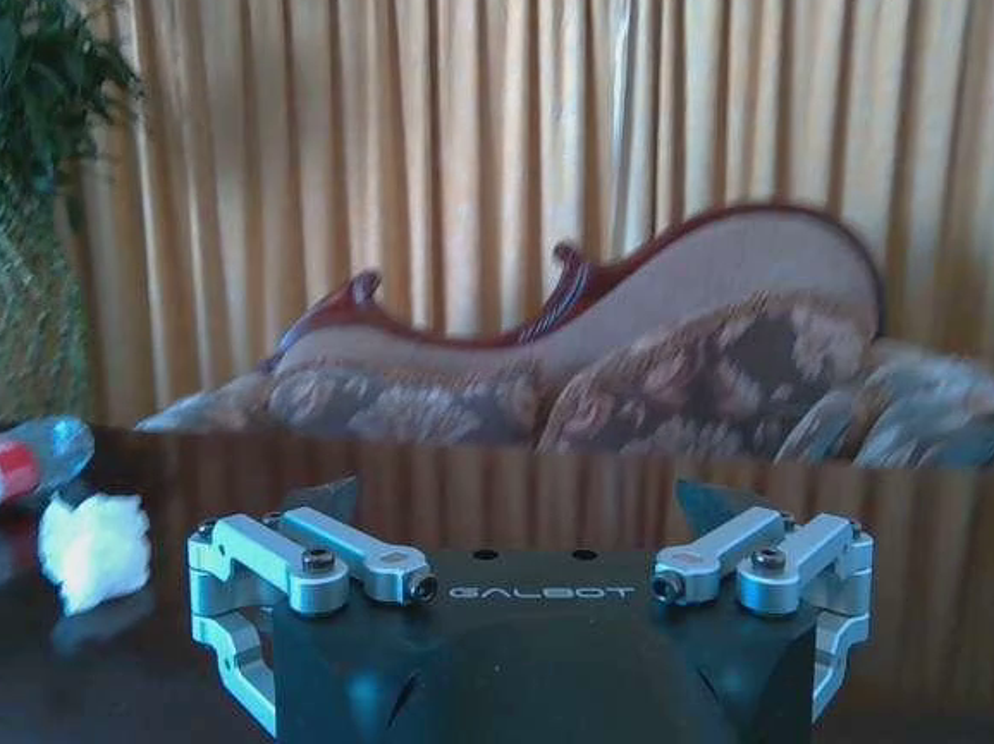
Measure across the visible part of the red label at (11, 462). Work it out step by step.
Physical span ≈ 4.9 cm
Endpoints: (1, 437), (24, 493)
Span in pixels = √((24 − 1)² + (493 − 437)²) = 61 px
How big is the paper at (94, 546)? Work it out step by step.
Physical span ≈ 7.1 cm
Endpoints: (90, 498), (99, 604)
Span in pixels = √((99 − 90)² + (604 − 498)²) = 106 px
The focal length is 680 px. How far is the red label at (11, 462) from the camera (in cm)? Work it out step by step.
Distance = focal length × physical span ÷ span in pixels = 680 × 4.9 ÷ 61 = 54.6 cm
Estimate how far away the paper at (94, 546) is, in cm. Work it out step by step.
Distance = focal length × physical span ÷ span in pixels = 680 × 7.1 ÷ 106 = 45.5 cm
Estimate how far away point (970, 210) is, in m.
2.159
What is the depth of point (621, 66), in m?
2.216
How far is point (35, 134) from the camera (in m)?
1.739
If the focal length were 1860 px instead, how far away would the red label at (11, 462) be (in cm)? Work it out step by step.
Distance = focal length × physical span ÷ span in pixels = 1860 × 4.9 ÷ 61 = 149.4 cm
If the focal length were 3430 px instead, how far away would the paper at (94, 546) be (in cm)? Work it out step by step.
Distance = focal length × physical span ÷ span in pixels = 3430 × 7.1 ÷ 106 = 229.7 cm
